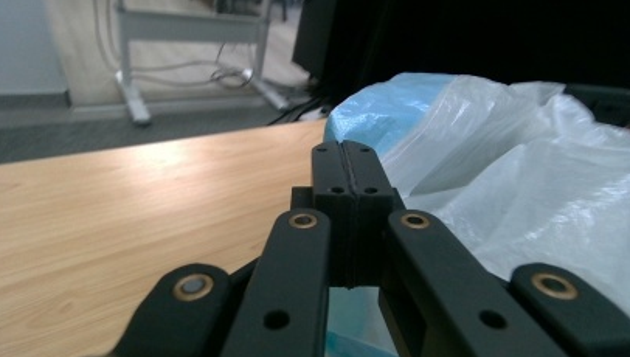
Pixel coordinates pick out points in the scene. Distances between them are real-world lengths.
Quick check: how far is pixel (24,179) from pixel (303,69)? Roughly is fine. 198 cm
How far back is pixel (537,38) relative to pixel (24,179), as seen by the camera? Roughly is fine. 77 cm
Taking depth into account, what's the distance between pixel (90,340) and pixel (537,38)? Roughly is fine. 140 cm
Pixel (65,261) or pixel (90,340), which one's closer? pixel (90,340)
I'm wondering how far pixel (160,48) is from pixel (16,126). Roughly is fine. 113 cm
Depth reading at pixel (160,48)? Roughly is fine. 222 cm
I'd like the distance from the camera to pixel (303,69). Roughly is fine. 218 cm
